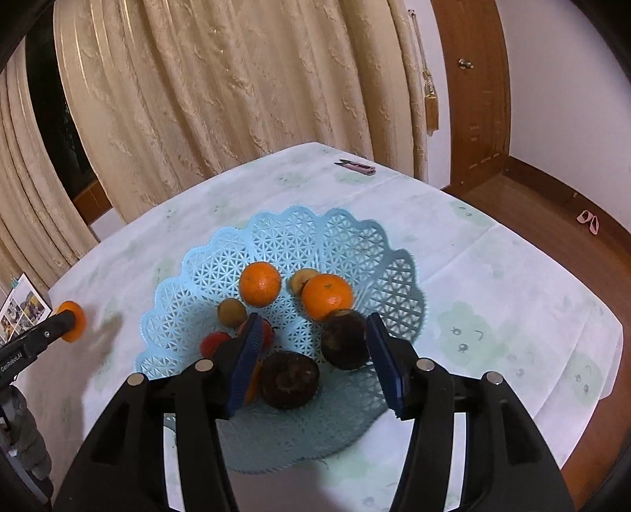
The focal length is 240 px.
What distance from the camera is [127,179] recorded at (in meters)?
0.566

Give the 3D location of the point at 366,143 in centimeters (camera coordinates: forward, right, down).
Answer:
(82.0, 18.9, -41.9)

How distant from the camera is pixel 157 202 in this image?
2.171ft

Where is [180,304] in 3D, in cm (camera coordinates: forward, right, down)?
(19.6, -12.4, 4.4)

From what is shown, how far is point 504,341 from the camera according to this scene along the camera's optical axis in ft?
0.440

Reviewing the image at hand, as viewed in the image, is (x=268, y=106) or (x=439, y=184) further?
(x=439, y=184)

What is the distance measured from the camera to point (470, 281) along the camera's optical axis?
184 millimetres

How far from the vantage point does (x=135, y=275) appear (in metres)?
0.324

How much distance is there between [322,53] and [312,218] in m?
0.735

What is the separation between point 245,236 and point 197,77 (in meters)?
0.674

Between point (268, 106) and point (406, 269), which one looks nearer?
point (406, 269)

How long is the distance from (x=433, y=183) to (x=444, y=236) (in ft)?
4.101

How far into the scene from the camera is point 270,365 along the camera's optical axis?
0.478ft

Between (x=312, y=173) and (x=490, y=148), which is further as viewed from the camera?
(x=490, y=148)

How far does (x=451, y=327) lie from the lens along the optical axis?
159mm

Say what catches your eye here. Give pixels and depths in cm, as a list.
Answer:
- table (493,299): 16.3 cm
- basket (299,220): 22.7 cm
- dark round fruit (346,341): 13.9 cm
- small pink clipper (357,167): 40.1 cm

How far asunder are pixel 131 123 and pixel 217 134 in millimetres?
294

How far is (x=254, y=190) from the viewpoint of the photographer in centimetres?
42.8
